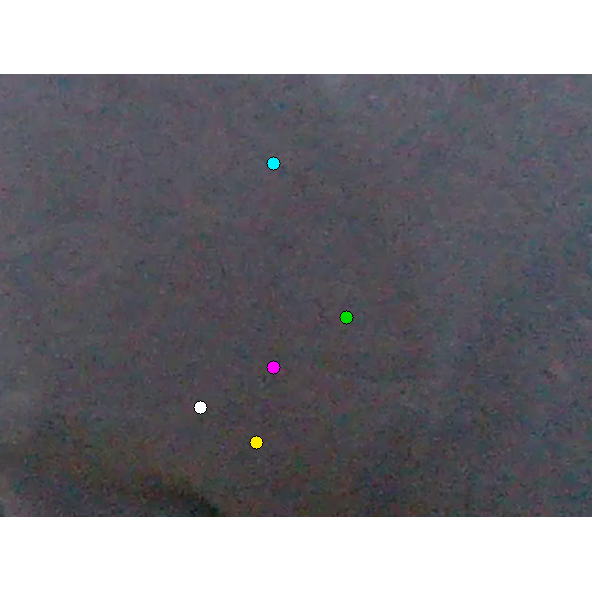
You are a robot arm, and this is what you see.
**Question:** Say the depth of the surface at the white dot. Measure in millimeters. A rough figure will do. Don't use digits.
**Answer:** eighty-two millimetres

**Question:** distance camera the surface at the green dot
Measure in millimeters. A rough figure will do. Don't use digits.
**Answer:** eighty-one millimetres

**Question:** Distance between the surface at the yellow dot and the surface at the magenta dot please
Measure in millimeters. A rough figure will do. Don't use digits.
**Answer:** nine millimetres

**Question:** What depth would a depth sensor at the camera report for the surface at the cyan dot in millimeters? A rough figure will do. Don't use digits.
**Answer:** seventy-eight millimetres

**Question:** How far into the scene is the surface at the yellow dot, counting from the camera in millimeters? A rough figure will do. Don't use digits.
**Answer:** eighty-three millimetres

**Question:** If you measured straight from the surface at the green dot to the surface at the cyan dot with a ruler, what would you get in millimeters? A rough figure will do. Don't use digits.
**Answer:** eighteen millimetres

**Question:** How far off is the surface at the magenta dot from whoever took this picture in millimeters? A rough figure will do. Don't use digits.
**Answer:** eighty-two millimetres

